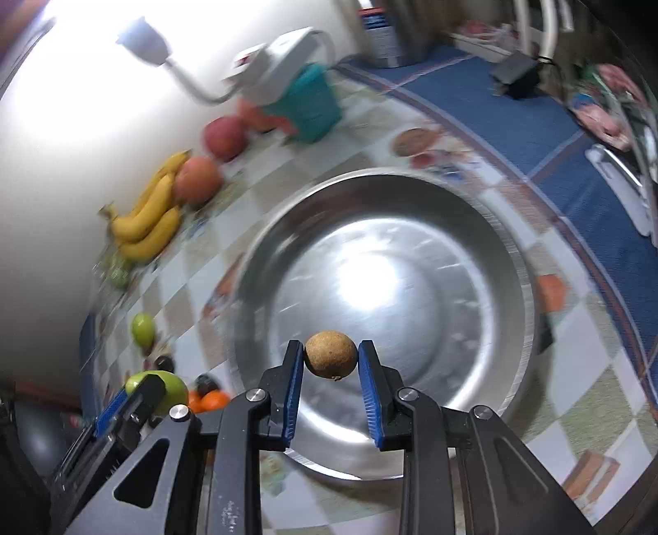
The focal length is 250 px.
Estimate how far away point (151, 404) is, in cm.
10.4
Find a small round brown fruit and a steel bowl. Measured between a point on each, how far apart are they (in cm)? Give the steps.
Small round brown fruit: at (332, 357), depth ≈ 11.5 cm
Steel bowl: at (396, 259), depth ≈ 19.7 cm
Difference across the image ≈ 7.6 cm
Depth difference = 19.7 - 11.5 = 8.2 cm
Distance = √(difference across the image² + depth difference²) = √(7.6² + 8.2²) = 11.2 cm
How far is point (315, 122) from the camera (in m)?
0.26
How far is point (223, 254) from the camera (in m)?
0.28
